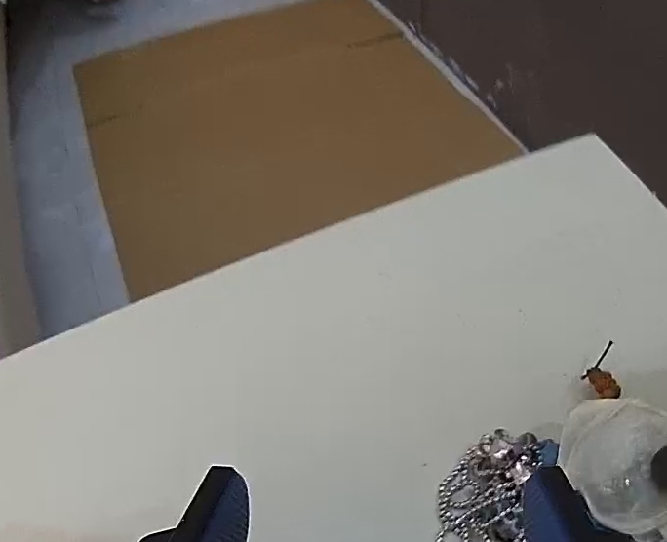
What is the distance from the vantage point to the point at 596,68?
783 mm

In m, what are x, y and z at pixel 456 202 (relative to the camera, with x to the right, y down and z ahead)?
(0.068, -0.039, 0.329)

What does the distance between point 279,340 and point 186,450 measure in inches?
2.64

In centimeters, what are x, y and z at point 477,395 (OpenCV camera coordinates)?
(6.5, 5.6, 26.1)

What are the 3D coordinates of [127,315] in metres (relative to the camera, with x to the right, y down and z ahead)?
(-0.102, 0.021, 0.285)

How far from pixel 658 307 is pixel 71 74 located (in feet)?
4.04

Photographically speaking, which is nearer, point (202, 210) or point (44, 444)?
point (44, 444)

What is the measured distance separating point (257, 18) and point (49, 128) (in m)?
0.52

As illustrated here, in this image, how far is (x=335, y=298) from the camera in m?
0.29

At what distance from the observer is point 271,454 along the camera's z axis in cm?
24.5

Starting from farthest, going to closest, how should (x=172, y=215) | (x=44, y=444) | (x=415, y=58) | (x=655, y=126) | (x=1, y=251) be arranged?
(x=415, y=58)
(x=172, y=215)
(x=655, y=126)
(x=1, y=251)
(x=44, y=444)

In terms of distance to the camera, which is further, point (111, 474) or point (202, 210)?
point (202, 210)

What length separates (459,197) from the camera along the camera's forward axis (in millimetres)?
331

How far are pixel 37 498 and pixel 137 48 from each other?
118.3 cm

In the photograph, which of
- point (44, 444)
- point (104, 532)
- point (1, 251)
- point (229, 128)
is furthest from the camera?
point (229, 128)

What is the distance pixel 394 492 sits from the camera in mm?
235

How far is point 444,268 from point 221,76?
958 mm

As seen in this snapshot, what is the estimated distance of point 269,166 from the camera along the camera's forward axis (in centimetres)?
98.0

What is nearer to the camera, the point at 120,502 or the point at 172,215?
the point at 120,502

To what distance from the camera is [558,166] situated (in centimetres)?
34.6

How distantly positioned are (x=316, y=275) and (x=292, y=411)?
0.241 feet

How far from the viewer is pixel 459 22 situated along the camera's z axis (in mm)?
1059

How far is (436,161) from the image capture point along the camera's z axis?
3.240ft
